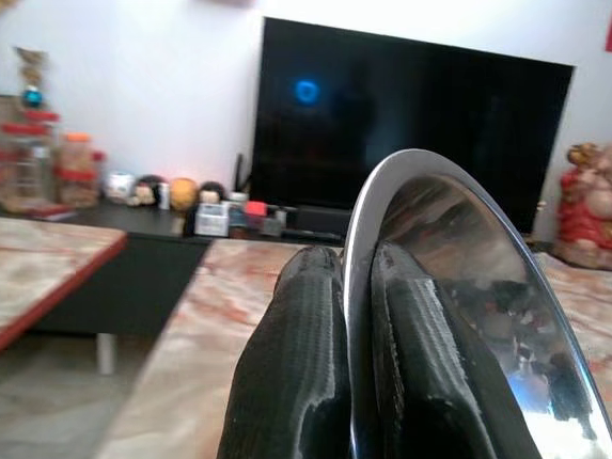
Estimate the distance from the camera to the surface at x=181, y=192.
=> 58.5 in
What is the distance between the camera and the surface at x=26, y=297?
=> 19.4 in
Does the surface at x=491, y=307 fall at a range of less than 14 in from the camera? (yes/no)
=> Yes
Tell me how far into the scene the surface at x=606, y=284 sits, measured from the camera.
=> 30.9 in
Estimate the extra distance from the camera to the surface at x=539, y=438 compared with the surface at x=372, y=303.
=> 3.9 in
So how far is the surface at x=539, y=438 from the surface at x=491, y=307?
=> 2.3 in
